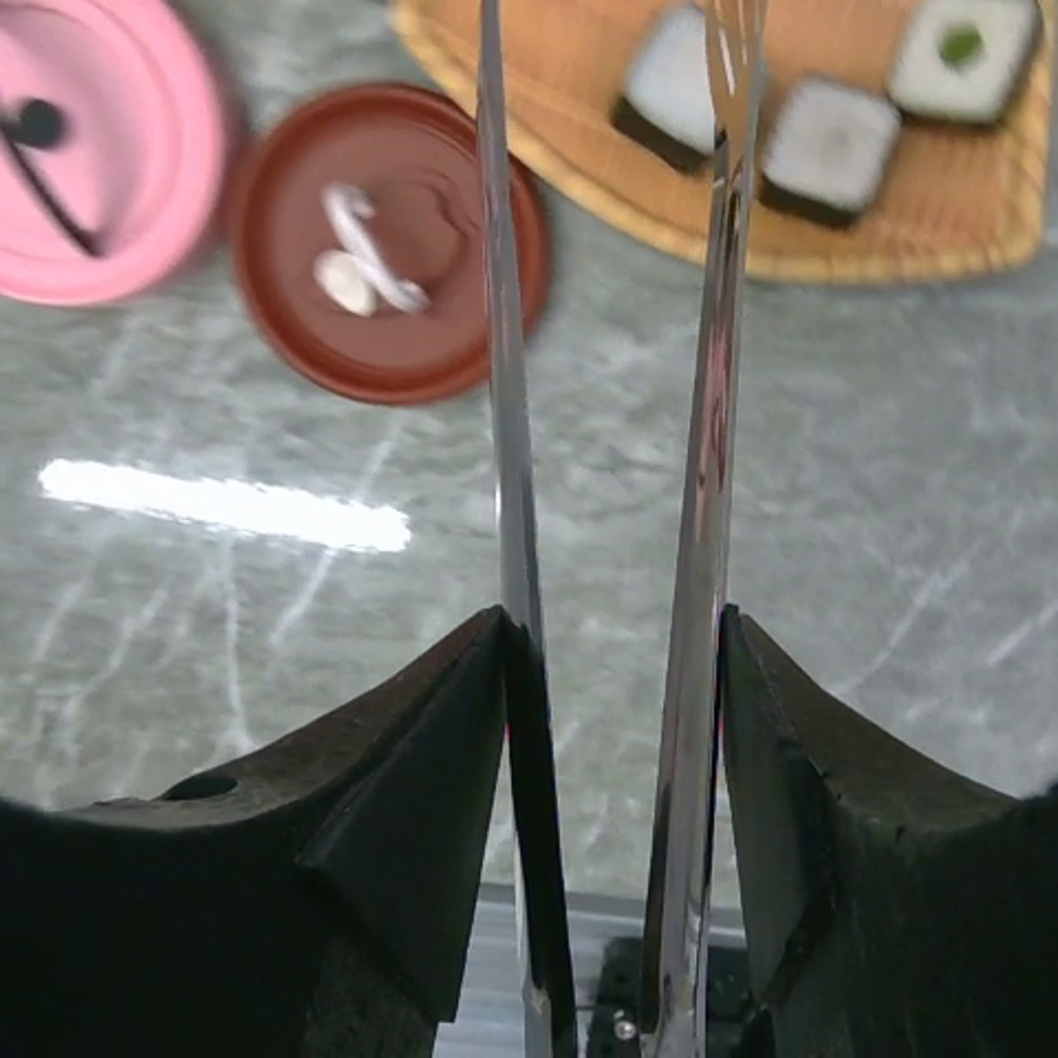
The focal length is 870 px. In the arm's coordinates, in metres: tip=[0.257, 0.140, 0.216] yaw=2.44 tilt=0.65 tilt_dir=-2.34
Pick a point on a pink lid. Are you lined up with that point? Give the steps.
Pink lid: pixel (104, 93)
Spot straight below the gripper: (609, 454)
Error right in the image ≈ -0.173 m
Error up in the image ≈ 0.131 m
Image right, in the arm's axes = (cos(yaw), sin(yaw)) = (cos(2.44), sin(2.44)) = (-0.764, 0.645)
Image up, in the arm's axes = (-sin(yaw), cos(yaw)) = (-0.645, -0.764)
Move = error right · image right + error up · image up = -0.173 · (-0.764, 0.645) + 0.131 · (-0.645, -0.764) = (0.048, -0.212) m
Target = tip + move = (0.257, 0.140) + (0.048, -0.212) = (0.305, -0.072) m
Length of the move = √(0.048² + (-0.212)²) = 0.217 m
Lined up (within 0.02 m)? 0.217 ≥ 0.02, so no
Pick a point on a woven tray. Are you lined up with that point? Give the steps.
Woven tray: pixel (957, 210)
Spot straight below the gripper: (609, 454)
Error right in the image ≈ 0.127 m
Error up in the image ≈ 0.092 m
Image right, in the arm's axes = (cos(yaw), sin(yaw)) = (cos(2.44), sin(2.44)) = (-0.764, 0.645)
Image up, in the arm's axes = (-sin(yaw), cos(yaw)) = (-0.645, -0.764)
Move = error right · image right + error up · image up = 0.127 · (-0.764, 0.645) + 0.092 · (-0.645, -0.764) = (-0.156, 0.012) m
Target = tip + move = (0.257, 0.140) + (-0.156, 0.012) = (0.101, 0.152) m
Length of the move = √((-0.156)² + 0.012²) = 0.156 m
Lined up (within 0.02 m)? 0.156 ≥ 0.02, so no
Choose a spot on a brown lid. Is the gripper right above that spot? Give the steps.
Brown lid: pixel (393, 142)
Spot straight below the gripper: (609, 454)
Error right in the image ≈ -0.076 m
Error up in the image ≈ 0.116 m
Image right, in the arm's axes = (cos(yaw), sin(yaw)) = (cos(2.44), sin(2.44)) = (-0.764, 0.645)
Image up, in the arm's axes = (-sin(yaw), cos(yaw)) = (-0.645, -0.764)
Move = error right · image right + error up · image up = -0.076 · (-0.764, 0.645) + 0.116 · (-0.645, -0.764) = (-0.017, -0.138) m
Target = tip + move = (0.257, 0.140) + (-0.017, -0.138) = (0.240, 0.002) m
Length of the move = √((-0.017)² + (-0.138)²) = 0.139 m
Lined up (within 0.02 m)? 0.139 ≥ 0.02, so no
